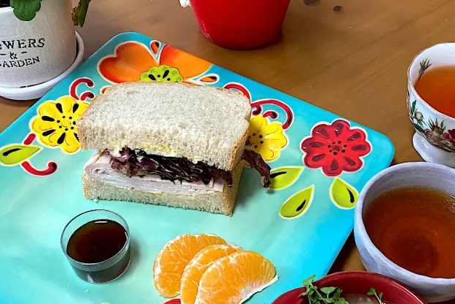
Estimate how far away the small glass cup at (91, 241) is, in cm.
38.2
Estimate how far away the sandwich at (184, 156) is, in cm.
42.1
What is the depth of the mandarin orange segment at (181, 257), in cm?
37.7
